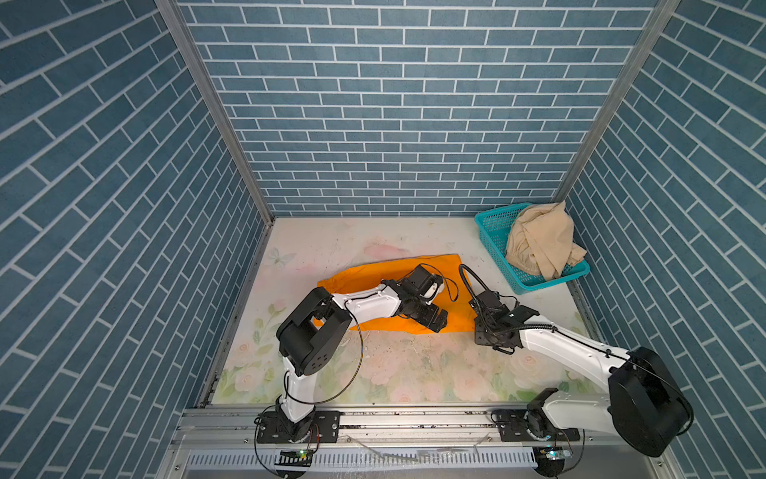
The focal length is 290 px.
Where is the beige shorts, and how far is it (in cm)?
(541, 238), 102.3 cm
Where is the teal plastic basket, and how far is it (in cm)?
(494, 225), 116.7 cm
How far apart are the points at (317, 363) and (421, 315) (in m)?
0.367
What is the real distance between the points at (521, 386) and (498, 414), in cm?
11.3
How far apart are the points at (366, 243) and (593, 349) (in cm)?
82.7
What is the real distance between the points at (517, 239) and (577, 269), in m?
0.211
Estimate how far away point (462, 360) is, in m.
0.867
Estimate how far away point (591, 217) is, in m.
1.014
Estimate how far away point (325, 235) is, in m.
1.198
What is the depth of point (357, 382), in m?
0.828
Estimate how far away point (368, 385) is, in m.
0.822
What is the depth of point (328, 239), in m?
1.182
